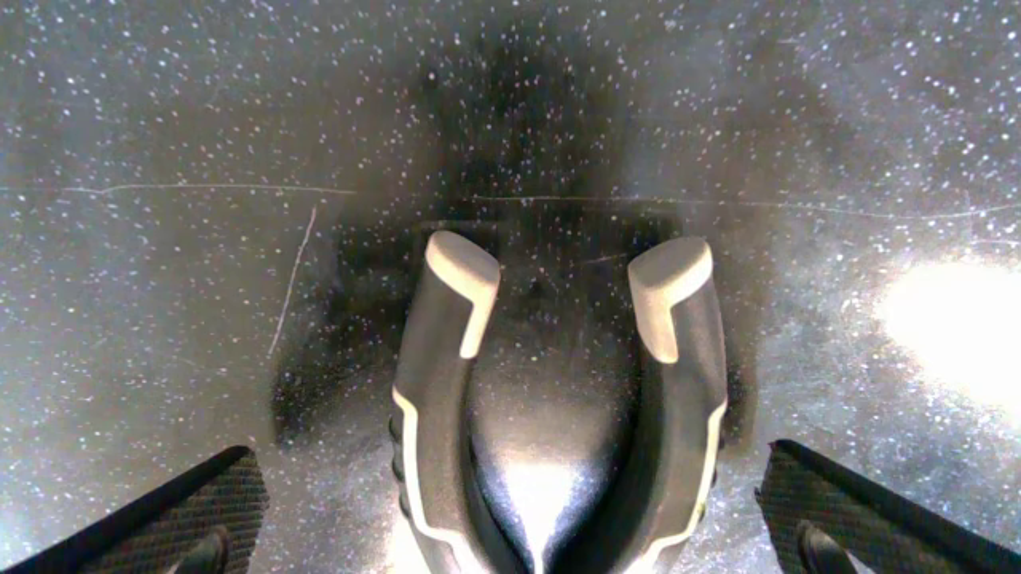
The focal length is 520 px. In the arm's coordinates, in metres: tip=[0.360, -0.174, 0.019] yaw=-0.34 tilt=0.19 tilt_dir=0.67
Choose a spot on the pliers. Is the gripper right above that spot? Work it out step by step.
Pliers: at (463, 397)
Going straight down, the gripper lands at: (499, 454)
Gap right in the picture ≈ -0.007 m
Gap up in the picture ≈ 0.021 m
Picture right, in the arm's axes = (cos(yaw), sin(yaw)) = (cos(-0.34), sin(-0.34)) = (0.943, -0.333)
Picture up, in the arm's axes = (-sin(yaw), cos(yaw)) = (0.333, 0.943)
Move = gap right × picture right + gap up × picture up = -0.007 × (0.943, -0.333) + 0.021 × (0.333, 0.943) = (0.000, 0.022) m
New position = tip + move = (0.360, -0.174) + (0.000, 0.022) = (0.360, -0.152) m
Distance to move = √(0.000² + 0.022²) = 0.022 m
Lined up (within 0.02 m)? 0.022 ≥ 0.02, so no
